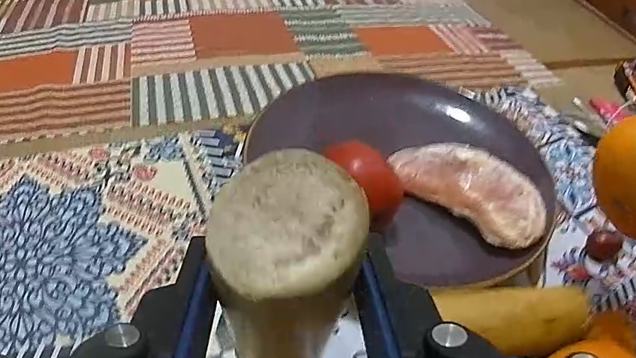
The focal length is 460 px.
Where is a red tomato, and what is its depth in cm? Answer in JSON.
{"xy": [360, 159], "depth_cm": 22.5}
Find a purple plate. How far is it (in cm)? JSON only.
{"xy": [393, 112], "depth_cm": 33.0}
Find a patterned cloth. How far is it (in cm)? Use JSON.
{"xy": [17, 258], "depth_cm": 22.3}
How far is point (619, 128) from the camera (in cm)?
17.4
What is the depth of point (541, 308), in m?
0.174
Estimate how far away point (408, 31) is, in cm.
91.2
